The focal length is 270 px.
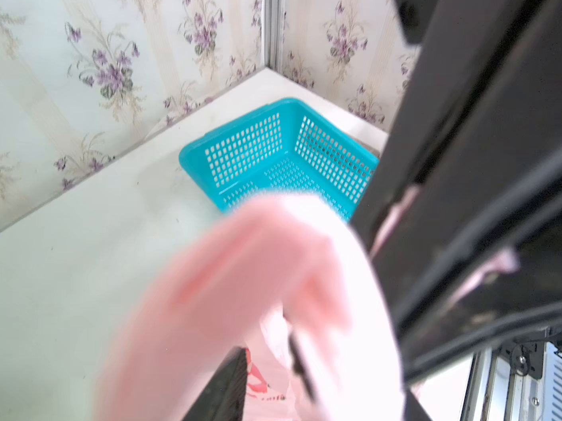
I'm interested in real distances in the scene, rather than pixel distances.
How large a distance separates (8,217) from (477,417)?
78.0 centimetres

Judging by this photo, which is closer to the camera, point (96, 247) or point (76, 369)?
point (76, 369)

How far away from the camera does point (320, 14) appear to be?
2.194 feet

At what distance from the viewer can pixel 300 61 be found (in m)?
0.786

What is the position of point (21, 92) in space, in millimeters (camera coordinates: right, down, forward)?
(-377, -163, 433)

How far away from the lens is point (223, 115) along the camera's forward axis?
0.657 m

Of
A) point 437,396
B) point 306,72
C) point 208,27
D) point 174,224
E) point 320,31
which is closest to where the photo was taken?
point 437,396

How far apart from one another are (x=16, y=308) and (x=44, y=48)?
34.9 centimetres

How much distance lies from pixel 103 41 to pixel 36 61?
0.101 meters

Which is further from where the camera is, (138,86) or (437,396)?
(138,86)

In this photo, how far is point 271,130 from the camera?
54.2 cm

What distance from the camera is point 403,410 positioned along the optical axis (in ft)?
0.206

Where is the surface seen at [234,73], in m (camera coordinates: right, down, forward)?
(-0.126, -0.355, 0.753)

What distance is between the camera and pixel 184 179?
545mm

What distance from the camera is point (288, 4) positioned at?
70.3 centimetres

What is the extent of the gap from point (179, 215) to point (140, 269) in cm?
10.3

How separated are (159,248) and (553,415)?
63.4 cm

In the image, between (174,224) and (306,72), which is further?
(306,72)

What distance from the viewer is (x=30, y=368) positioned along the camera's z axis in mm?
370

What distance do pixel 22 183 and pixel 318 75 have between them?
0.692 m

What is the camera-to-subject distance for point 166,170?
0.554m

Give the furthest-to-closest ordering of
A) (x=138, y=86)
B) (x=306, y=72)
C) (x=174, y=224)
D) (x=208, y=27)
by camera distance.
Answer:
(x=306, y=72)
(x=208, y=27)
(x=138, y=86)
(x=174, y=224)

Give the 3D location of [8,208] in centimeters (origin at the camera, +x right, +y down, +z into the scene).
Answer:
(-44.3, -0.3, 48.9)
